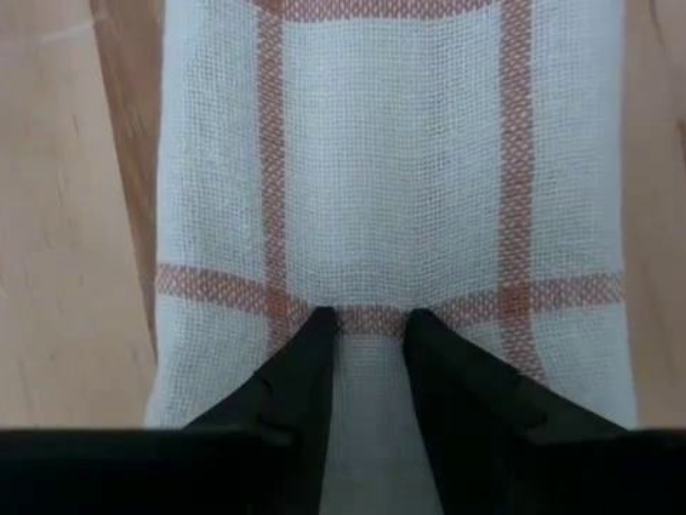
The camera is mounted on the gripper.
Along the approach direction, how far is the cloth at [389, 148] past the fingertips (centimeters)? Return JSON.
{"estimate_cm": 1.1}
